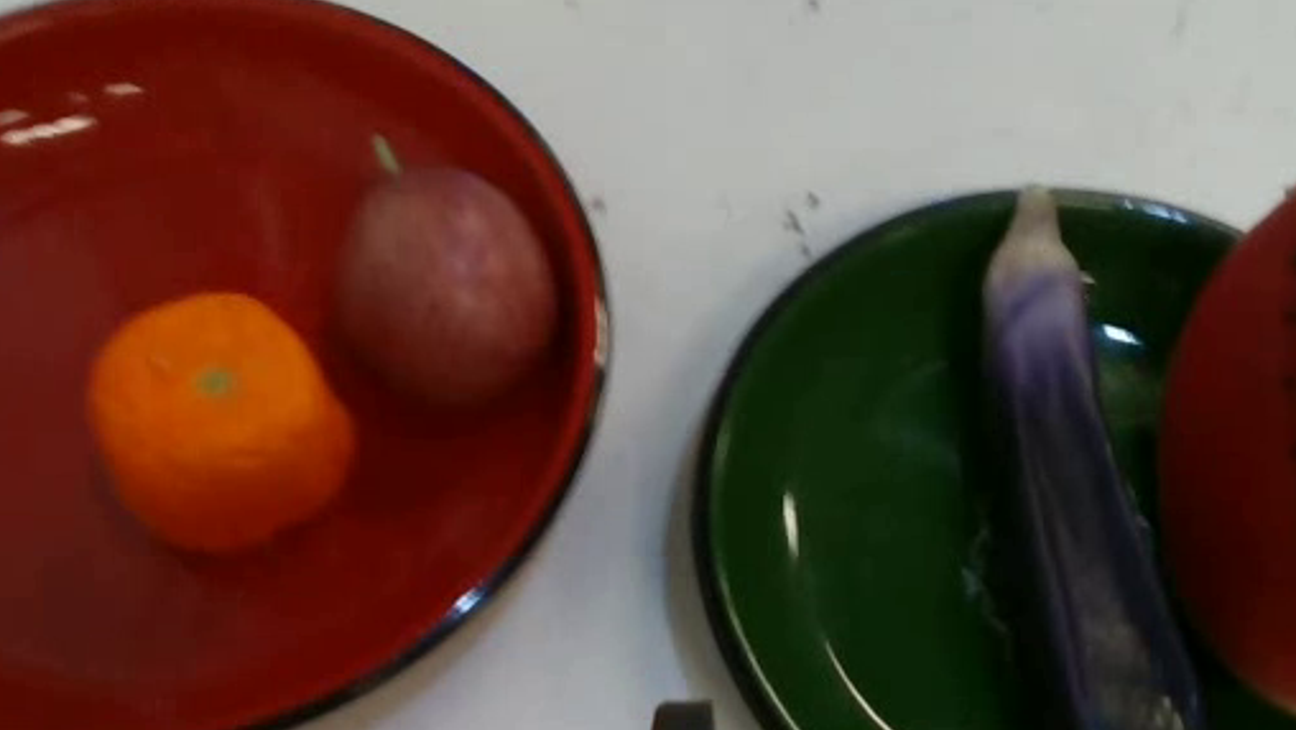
Question: Does a 27 millimeters opening suffice to grasp the dark red round fruit across its width? True or false?
Answer: false

Question: Give me the range from the camera to the purple eggplant.
Answer: around 417 millimeters

Question: Estimate how far the green plate at pixel column 845, row 552 lies from the red plate at pixel column 54, row 603 in the physical scene.
Answer: around 216 millimeters

Question: The purple eggplant at pixel column 1090, row 552 and the dark red round fruit at pixel column 445, row 282: distance?
Answer: around 189 millimeters

Question: camera to the red plate at pixel column 54, row 603 distance pls
Answer: around 418 millimeters

